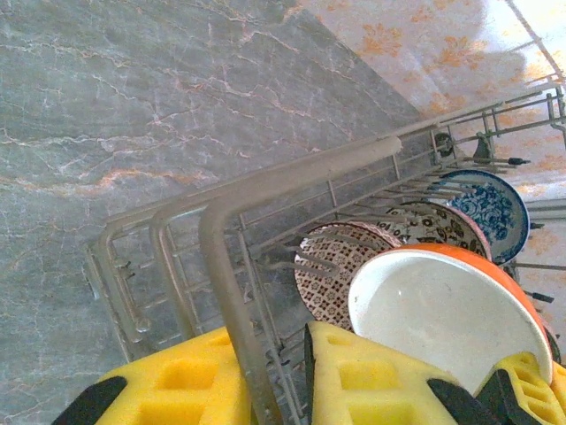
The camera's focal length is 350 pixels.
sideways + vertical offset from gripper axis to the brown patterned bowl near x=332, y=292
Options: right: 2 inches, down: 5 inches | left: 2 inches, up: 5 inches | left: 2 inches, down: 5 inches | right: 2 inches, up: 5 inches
right: 2 inches, down: 5 inches
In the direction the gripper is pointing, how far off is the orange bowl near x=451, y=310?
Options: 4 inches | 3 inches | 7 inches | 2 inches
4 inches
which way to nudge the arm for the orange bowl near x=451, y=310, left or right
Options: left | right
right
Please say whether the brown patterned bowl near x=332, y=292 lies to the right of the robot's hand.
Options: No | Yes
Yes
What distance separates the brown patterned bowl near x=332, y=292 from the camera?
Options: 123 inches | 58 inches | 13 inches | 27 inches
13 inches
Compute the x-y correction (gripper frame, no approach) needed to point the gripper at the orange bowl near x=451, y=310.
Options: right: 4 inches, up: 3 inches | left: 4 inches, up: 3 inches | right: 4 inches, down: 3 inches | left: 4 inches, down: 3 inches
right: 4 inches, down: 3 inches
